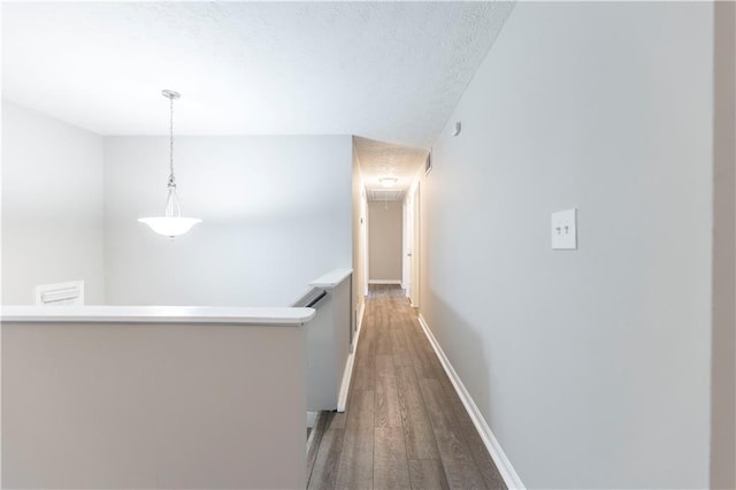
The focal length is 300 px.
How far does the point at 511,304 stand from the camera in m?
1.48

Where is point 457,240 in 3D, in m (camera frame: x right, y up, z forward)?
(0.73, 0.03, 2.47)

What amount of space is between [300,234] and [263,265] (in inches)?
21.4

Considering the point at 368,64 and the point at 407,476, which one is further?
the point at 368,64

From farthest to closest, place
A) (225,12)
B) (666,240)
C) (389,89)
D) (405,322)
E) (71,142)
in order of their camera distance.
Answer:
(405,322) > (71,142) > (389,89) > (225,12) > (666,240)

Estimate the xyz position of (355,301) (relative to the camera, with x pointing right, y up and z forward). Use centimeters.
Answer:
(-15, -71, 374)

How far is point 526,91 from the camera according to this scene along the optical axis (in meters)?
1.34

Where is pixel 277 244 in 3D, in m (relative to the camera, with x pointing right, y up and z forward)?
(-1.01, 0.01, 3.37)

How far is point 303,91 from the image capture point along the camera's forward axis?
234 centimetres

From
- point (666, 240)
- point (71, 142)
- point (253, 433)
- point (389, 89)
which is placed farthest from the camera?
point (71, 142)

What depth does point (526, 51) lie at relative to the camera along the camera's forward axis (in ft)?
4.41

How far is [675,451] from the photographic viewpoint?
0.67 metres

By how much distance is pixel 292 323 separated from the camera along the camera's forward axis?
117 centimetres

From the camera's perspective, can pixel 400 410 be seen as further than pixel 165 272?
No

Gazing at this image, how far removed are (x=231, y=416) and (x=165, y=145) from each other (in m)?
3.32

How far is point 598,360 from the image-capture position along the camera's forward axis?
0.90 m

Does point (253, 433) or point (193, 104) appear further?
point (193, 104)

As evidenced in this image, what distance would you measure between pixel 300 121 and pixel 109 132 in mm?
2198

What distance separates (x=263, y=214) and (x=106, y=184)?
1.82 m

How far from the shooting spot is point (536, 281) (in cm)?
126

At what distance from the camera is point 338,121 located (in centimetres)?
293

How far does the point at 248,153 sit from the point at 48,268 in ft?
7.14

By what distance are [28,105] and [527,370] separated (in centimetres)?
425
